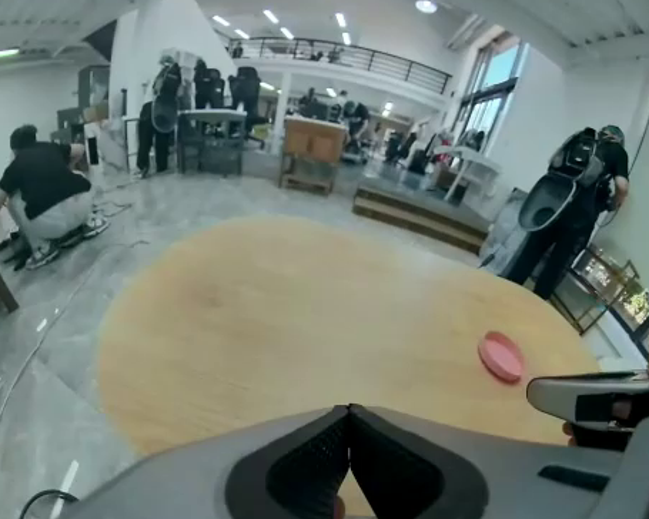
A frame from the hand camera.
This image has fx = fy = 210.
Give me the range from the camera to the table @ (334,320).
roughly 253 mm
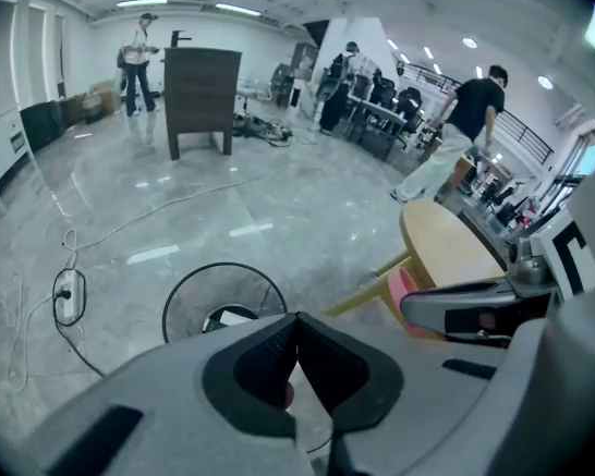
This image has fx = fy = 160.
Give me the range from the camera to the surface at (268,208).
roughly 876 mm
